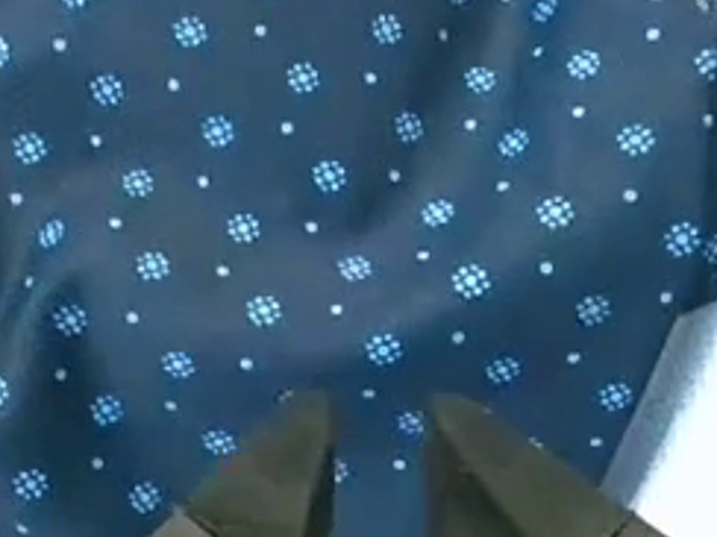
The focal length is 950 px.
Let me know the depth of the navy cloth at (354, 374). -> about 14.3 centimetres
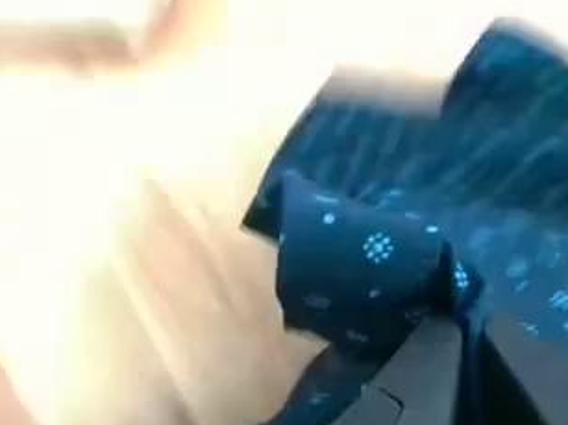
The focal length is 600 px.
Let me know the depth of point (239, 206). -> about 23.9 centimetres
